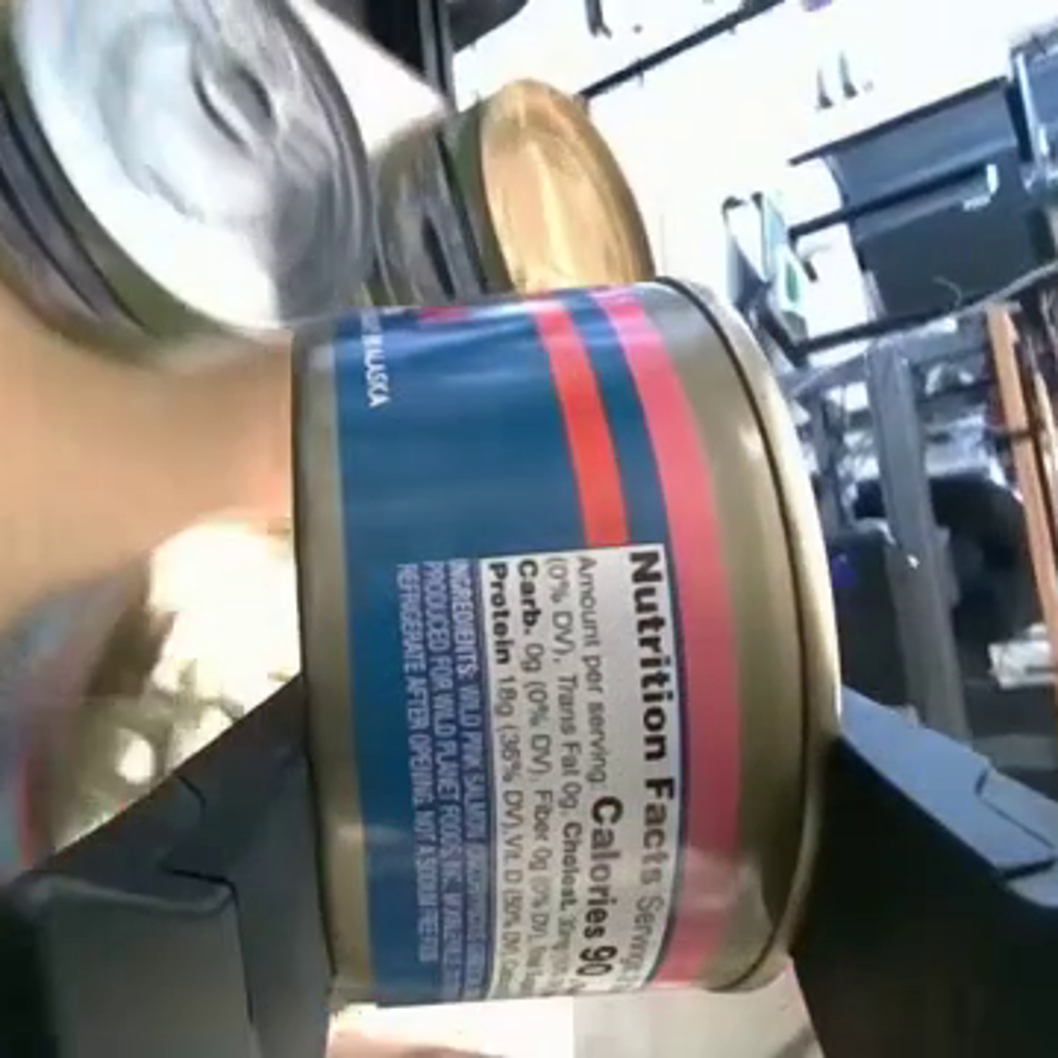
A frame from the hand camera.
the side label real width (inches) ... 1
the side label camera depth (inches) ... 3
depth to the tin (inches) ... 3
